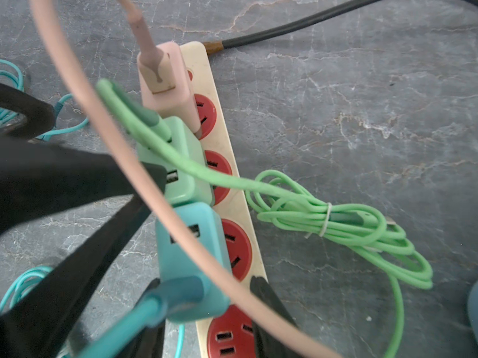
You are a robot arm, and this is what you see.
Operator: quick one: in the image, would the teal charger block at (176, 266) go down or up to get to the cream power strip at (232, 206)?
Robot: up
Operator: Looking at the teal charger block at (176, 266), would the cream power strip at (232, 206) have to come closer to the camera or go farther from it to end up there?
Robot: closer
Operator: Looking at the image, are the gripper's fingertips to the left or to the right of the cream power strip at (232, 206)?
Robot: left
Operator: As pictured, are the gripper fingers to the right or the left of the teal charger block at (176, 266)?
Robot: right
